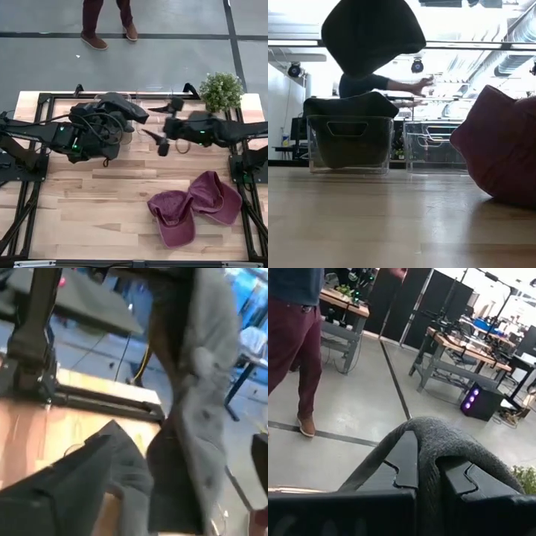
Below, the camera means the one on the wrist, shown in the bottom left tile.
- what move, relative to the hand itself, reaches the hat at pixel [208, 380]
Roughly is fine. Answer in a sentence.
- I can touch the hat at pixel [208, 380] with my fingertips by moving 0.02 meters right, 0.01 meters up and 0.06 meters forward.
